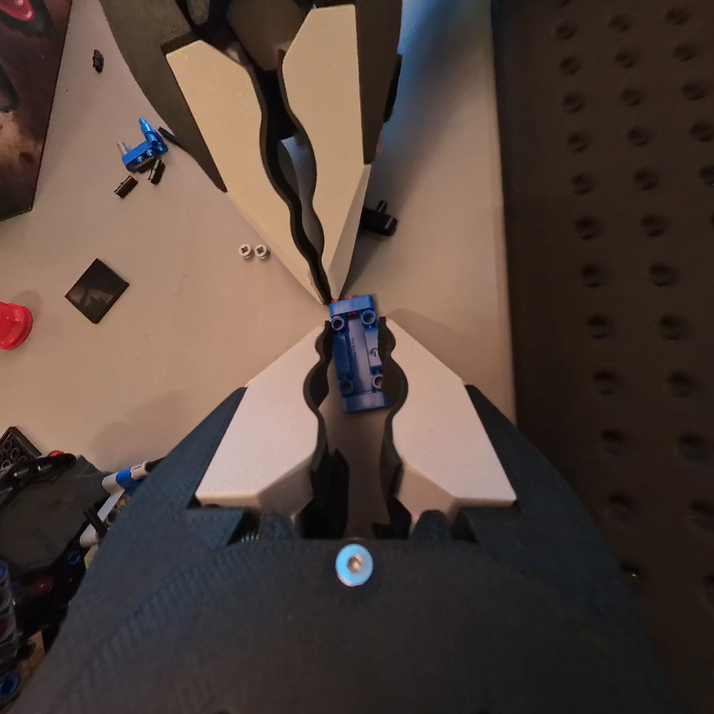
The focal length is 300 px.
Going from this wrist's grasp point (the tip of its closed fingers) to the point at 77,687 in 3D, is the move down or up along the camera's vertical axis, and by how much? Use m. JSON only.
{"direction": "down", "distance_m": 0.057}

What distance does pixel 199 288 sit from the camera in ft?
0.582

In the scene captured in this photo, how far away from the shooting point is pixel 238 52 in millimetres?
106

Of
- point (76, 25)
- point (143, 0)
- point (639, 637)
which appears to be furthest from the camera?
point (76, 25)

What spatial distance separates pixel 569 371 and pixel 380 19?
0.133m

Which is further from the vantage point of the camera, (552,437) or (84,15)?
(84,15)

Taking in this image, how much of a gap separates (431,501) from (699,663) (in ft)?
0.362

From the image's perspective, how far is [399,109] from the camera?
17.8 cm

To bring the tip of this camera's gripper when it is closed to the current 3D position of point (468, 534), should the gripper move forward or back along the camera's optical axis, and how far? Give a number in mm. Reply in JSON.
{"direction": "back", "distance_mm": 93}

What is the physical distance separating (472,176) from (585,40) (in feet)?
0.243

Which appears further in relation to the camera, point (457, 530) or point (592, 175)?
point (592, 175)

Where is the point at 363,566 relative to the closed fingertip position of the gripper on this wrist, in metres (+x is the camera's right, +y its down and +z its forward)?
(0.001, 0.051, -0.101)

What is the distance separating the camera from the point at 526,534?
57mm

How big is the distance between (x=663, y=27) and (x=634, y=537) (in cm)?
22.0

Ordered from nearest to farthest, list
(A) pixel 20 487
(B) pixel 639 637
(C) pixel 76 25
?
(B) pixel 639 637, (A) pixel 20 487, (C) pixel 76 25

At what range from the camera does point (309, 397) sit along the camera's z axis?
9.1 cm

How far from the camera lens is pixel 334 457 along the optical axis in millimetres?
143

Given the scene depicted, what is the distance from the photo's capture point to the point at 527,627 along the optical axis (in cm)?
4.3

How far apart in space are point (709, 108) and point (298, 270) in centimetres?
18.7

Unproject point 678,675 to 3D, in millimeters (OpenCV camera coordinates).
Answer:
(98, 97, 91)

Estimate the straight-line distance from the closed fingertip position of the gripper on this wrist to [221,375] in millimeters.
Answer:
79

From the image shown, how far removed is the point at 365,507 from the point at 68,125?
34.5 centimetres

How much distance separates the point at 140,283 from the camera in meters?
0.185

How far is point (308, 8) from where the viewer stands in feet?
0.307

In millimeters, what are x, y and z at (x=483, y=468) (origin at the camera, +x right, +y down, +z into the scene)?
(29, 26, 69)

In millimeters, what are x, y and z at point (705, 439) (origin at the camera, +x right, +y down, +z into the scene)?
(119, 28, 102)
